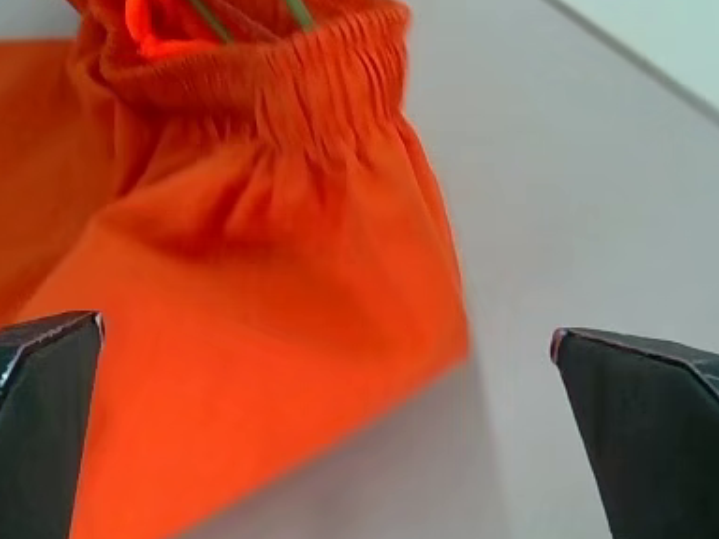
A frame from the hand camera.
<question>What is the distance between the spot at pixel column 145, row 68 and the spot at pixel column 182, row 103, measured point to point (cm)? Answer in a sentence.</question>
<answer>A straight line from the spot at pixel column 145, row 68 to the spot at pixel column 182, row 103 would be 1.9 cm long.</answer>
<question>What's the 3D distance the spot at pixel column 306, row 96 to the spot at pixel column 272, row 126 (cm)? Answer in a sentence.</question>
<answer>The distance of the spot at pixel column 306, row 96 from the spot at pixel column 272, row 126 is about 1.2 cm.</answer>
<question>How far apart, point to point, are the spot at pixel column 4, row 360 and the spot at pixel column 648, row 528 (cm)? Answer in a sentence.</question>
<answer>The segment joining the spot at pixel column 4, row 360 and the spot at pixel column 648, row 528 has a length of 7.0 cm.</answer>
<question>Estimate the distance between the camera and the spot at pixel column 4, row 360. In cm, please. Answer in a sentence.</question>
<answer>As far as I can tell, the spot at pixel column 4, row 360 is 6.8 cm from the camera.</answer>
<question>Looking at this photo, would you say the spot at pixel column 306, row 96 is nearer to the camera than the spot at pixel column 152, row 122?</question>
<answer>Yes</answer>
